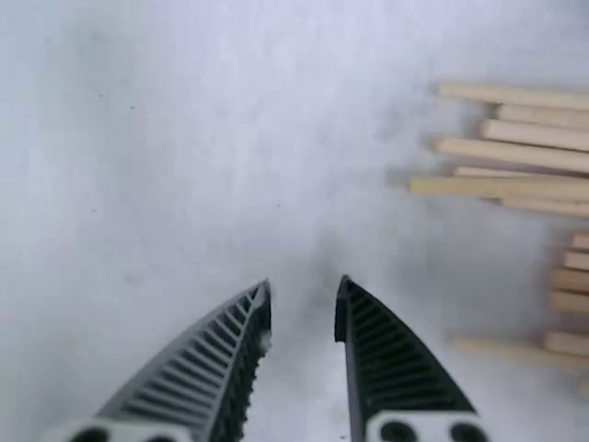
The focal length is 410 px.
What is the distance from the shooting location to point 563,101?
128mm

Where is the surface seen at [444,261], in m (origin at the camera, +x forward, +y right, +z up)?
(0.145, 0.052, -0.013)

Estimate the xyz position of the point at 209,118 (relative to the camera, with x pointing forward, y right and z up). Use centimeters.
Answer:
(16.4, -3.4, 4.1)

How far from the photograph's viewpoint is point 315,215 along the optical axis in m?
0.155

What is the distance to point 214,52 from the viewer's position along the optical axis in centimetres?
16.3

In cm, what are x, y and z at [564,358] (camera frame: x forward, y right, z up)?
(13.2, 8.5, -4.3)

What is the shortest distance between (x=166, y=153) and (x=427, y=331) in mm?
121

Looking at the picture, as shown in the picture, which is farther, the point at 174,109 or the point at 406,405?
the point at 174,109

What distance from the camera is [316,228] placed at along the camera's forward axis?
15.5cm

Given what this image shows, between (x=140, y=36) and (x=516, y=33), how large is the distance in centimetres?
14.0

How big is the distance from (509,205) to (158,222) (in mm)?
130

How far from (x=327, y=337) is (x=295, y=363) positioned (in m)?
0.016

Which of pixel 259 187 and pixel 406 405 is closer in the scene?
pixel 406 405

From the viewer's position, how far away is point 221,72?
162 millimetres

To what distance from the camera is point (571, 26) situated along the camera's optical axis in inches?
5.29

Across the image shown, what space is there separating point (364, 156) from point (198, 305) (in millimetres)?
88

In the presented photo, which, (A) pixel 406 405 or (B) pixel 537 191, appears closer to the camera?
(A) pixel 406 405

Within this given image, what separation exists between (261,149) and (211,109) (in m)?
0.027

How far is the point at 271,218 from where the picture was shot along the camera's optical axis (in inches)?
6.28

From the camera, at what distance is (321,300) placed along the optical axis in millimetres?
156

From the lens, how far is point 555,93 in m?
0.130
